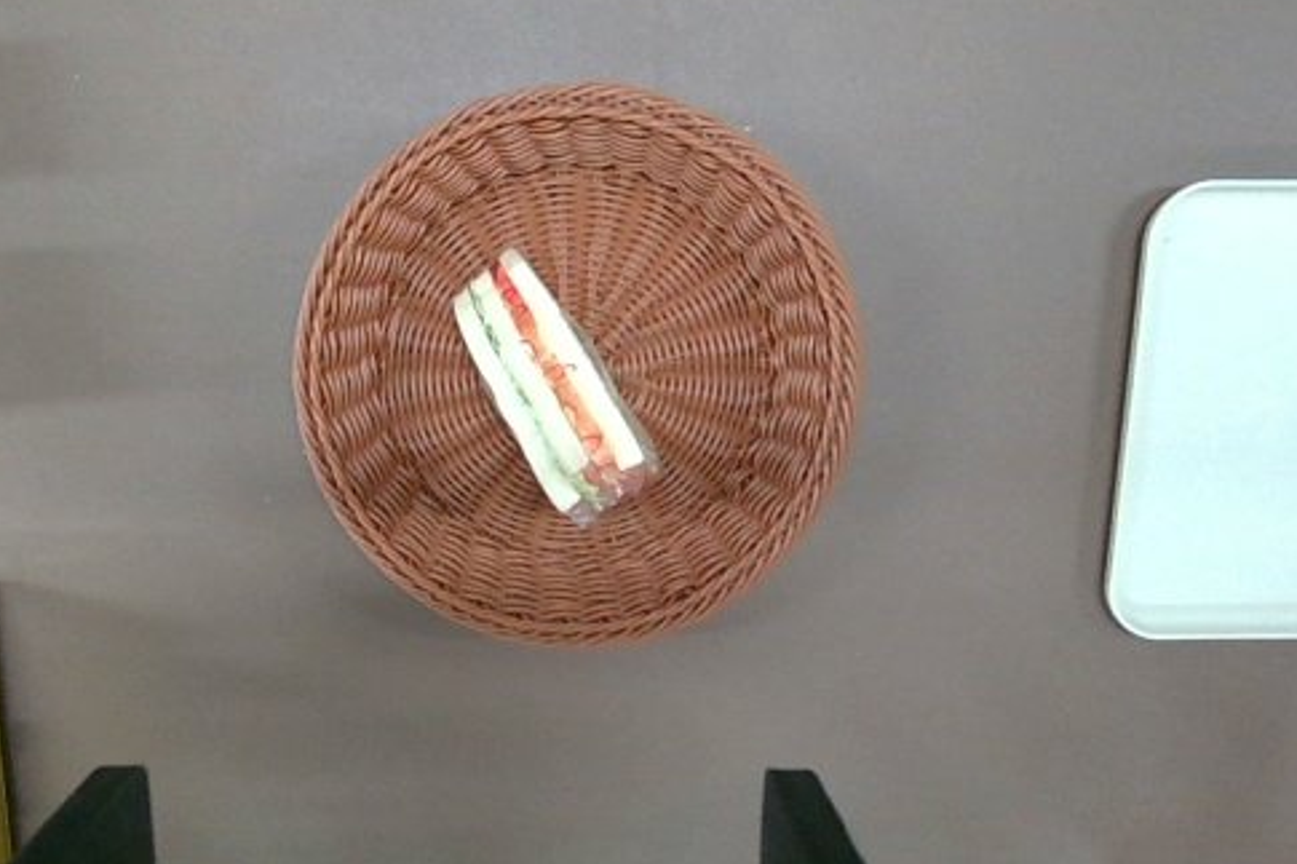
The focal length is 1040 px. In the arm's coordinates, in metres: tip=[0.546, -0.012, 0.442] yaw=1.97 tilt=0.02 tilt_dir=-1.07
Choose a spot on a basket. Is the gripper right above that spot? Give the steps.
Basket: pixel (750, 199)
Where the gripper would land: (522, 446)
Gap right in the picture ~ 0.117 m
Gap up in the picture ~ 0.117 m
Picture right, in the arm's axes = (cos(yaw), sin(yaw)) = (cos(1.97), sin(1.97)) = (-0.389, 0.921)
Picture up, in the arm's axes = (-sin(yaw), cos(yaw)) = (-0.921, -0.389)
Move = gap right * picture right + gap up * picture up = 0.117 * (-0.389, 0.921) + 0.117 * (-0.921, -0.389) = (-0.153, 0.062) m
Goal = tip + move = (0.546, -0.012) + (-0.153, 0.062) = (0.393, 0.050) m
Distance to move = sqrt((-0.153)**2 + 0.062**2) = 0.165 m
Lined up (within 0.02 m)? 0.165 >= 0.02, so no
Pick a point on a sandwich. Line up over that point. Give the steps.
Sandwich: pixel (549, 389)
Where the gripper would land: (522, 446)
Gap right in the picture ~ 0.013 m
Gap up in the picture ~ 0.026 m
Picture right, in the arm's axes = (cos(yaw), sin(yaw)) = (cos(1.97), sin(1.97)) = (-0.389, 0.921)
Picture up, in the arm's axes = (-sin(yaw), cos(yaw)) = (-0.921, -0.389)
Move = gap right * picture right + gap up * picture up = 0.013 * (-0.389, 0.921) + 0.026 * (-0.921, -0.389) = (-0.029, 0.002) m
Goal = tip + move = (0.546, -0.012) + (-0.029, 0.002) = (0.517, -0.010) m
Distance to move = sqrt((-0.029)**2 + 0.002**2) = 0.029 m
Lined up before the move (within 0.02 m)? 0.029 >= 0.02, so no
